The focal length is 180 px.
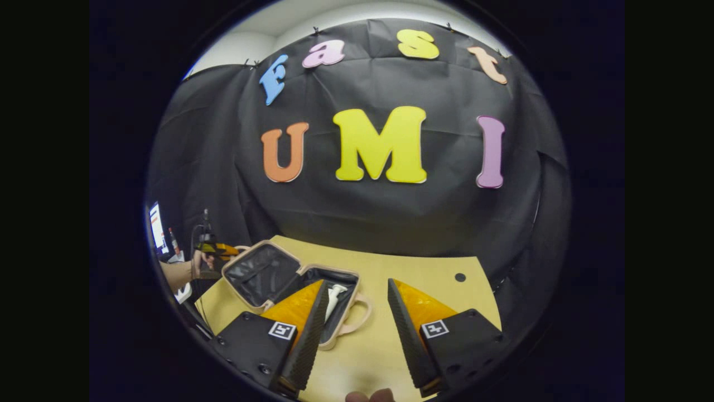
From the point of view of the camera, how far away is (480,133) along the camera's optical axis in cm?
50.1

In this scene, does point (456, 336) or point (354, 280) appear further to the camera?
point (354, 280)

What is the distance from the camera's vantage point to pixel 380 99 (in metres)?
0.576

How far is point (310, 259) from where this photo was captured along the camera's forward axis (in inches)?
32.58

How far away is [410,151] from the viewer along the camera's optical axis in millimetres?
625

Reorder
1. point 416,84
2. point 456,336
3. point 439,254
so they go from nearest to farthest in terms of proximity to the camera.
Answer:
point 456,336 → point 416,84 → point 439,254

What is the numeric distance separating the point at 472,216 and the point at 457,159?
0.273m

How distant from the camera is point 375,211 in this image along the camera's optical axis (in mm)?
768

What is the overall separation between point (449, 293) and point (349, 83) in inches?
40.02

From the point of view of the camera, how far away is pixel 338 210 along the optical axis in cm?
82.7

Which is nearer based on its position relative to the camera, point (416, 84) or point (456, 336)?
point (456, 336)

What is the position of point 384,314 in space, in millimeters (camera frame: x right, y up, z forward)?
(100, -359, 518)

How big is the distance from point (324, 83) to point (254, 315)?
0.906 m

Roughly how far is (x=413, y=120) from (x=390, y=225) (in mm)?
498

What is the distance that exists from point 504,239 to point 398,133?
2.345 feet

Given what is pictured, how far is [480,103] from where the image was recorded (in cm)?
44.7

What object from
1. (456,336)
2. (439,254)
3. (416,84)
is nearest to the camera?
(456,336)

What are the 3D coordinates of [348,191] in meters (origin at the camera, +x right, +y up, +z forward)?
(-0.020, 0.129, 0.769)

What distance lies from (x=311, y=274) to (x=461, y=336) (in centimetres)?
65.8

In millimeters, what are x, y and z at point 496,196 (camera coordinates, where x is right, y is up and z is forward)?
(584, 98, 582)

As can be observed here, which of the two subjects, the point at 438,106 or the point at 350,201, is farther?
the point at 350,201

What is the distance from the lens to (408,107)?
1.825 ft

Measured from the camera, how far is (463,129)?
1.712ft
